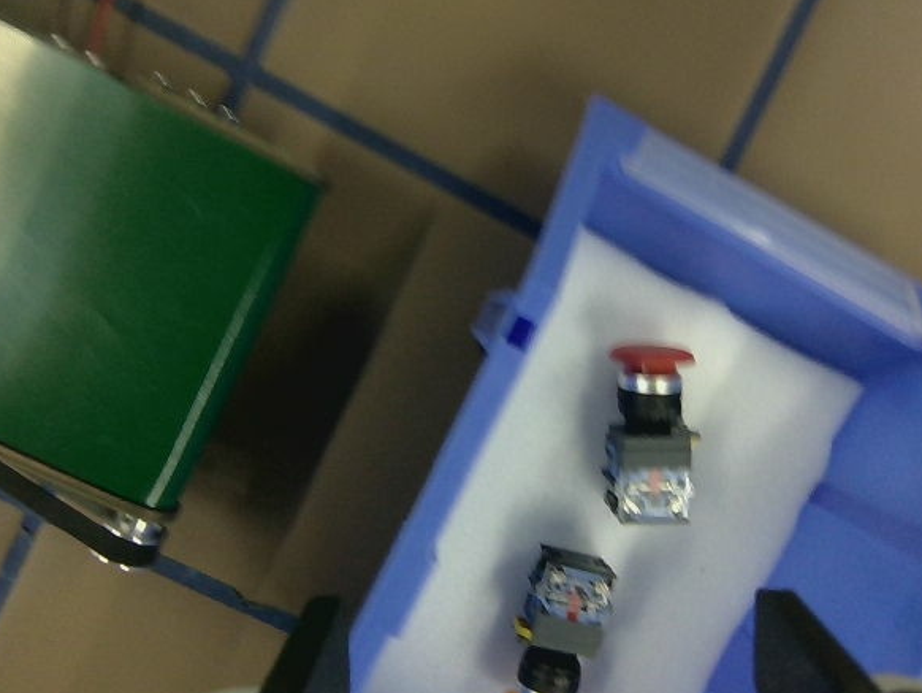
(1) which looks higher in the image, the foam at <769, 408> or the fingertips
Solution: the foam at <769, 408>
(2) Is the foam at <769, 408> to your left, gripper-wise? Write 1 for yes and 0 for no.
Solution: 0
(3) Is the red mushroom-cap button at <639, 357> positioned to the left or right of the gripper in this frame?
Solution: right
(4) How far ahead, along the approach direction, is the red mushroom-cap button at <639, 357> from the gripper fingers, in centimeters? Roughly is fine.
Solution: about 18 centimeters
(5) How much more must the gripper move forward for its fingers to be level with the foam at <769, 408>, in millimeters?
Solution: about 221 millimeters
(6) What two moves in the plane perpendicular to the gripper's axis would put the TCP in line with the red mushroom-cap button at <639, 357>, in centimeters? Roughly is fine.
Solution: 5 centimeters right and 4 centimeters up
